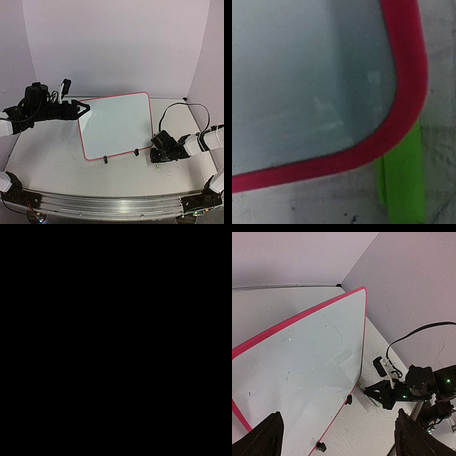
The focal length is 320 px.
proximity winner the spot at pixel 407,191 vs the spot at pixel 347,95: spot at pixel 347,95
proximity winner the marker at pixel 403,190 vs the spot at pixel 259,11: spot at pixel 259,11
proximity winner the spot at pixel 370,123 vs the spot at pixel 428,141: spot at pixel 370,123
